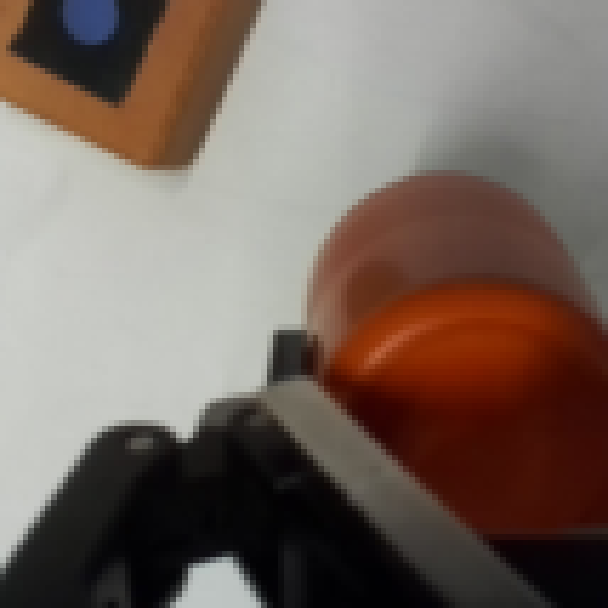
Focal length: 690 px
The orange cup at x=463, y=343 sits 4.7 in from the camera.
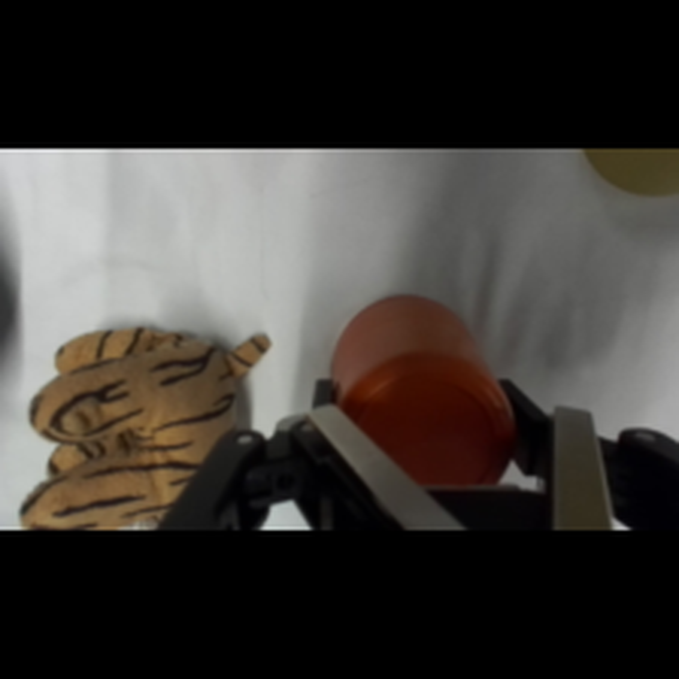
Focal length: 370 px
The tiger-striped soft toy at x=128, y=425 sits 5.5 in from the camera.
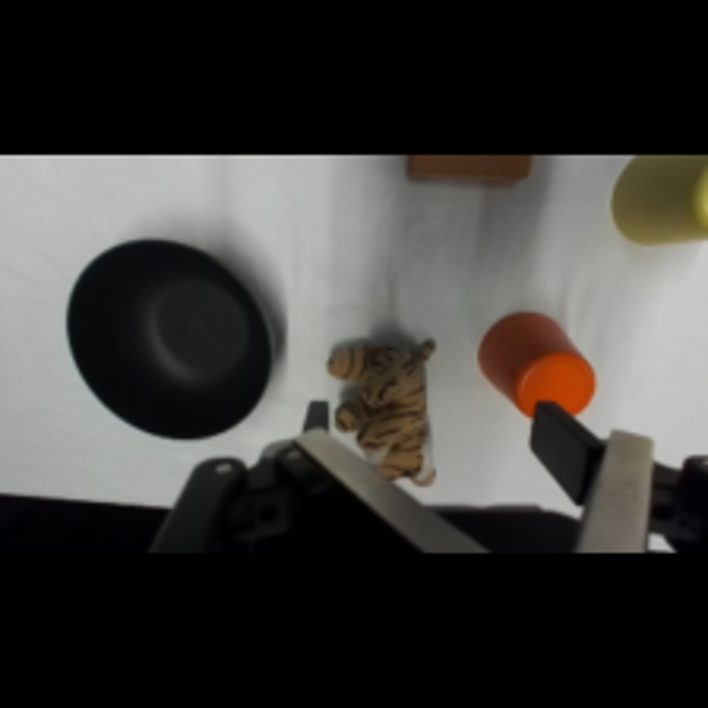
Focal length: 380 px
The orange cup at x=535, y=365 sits 10.7 in from the camera.
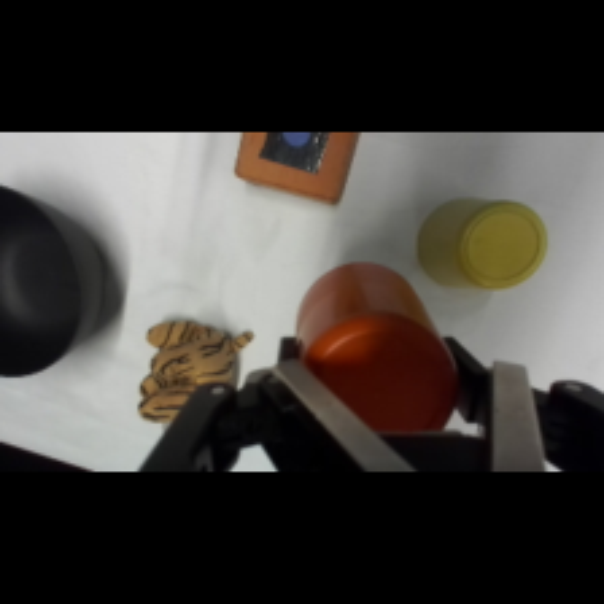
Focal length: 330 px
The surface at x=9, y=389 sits 15.2 in from the camera.
